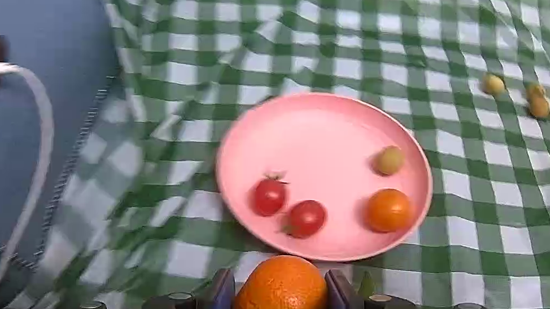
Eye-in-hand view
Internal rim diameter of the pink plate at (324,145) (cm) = 19
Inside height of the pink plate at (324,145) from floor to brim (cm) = 2
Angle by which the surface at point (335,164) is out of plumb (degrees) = 89
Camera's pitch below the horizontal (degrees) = 49
